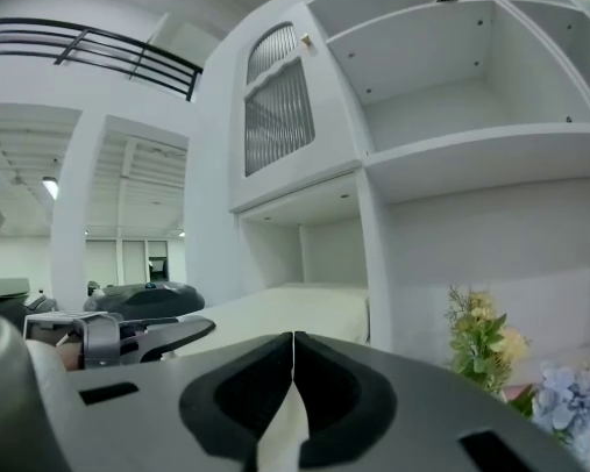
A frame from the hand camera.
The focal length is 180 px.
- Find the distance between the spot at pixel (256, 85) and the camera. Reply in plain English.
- The range from the camera to the spot at pixel (256, 85) is 35.5 cm.
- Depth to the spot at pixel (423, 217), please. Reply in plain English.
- Along the camera's viewing axis, the spot at pixel (423, 217) is 36.2 cm out.
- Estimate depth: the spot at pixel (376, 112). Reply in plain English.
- Looking through the camera, the spot at pixel (376, 112) is about 42.4 cm away.
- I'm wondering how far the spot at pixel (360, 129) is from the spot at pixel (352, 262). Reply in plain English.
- The real-world distance between the spot at pixel (352, 262) and the spot at pixel (360, 129) is approximately 31.2 cm.
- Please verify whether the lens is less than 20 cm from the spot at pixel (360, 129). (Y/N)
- N
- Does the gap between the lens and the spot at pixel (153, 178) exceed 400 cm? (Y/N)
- N
